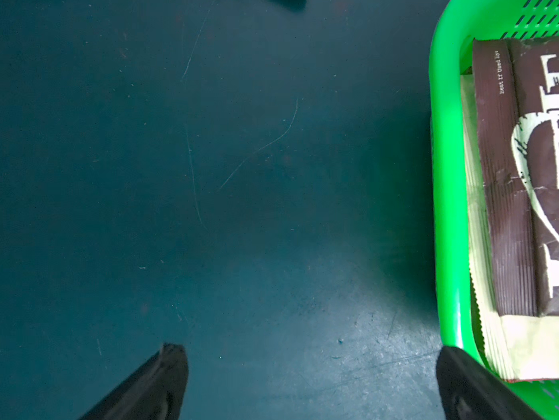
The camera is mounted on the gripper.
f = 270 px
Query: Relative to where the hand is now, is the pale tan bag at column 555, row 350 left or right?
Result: Hmm, right.
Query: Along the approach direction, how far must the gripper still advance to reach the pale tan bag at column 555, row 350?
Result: 1.7 inches along the approach axis.
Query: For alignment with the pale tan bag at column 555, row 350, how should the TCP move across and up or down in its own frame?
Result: It's 5.6 inches to the right and 2.1 inches down in the gripper's frame.
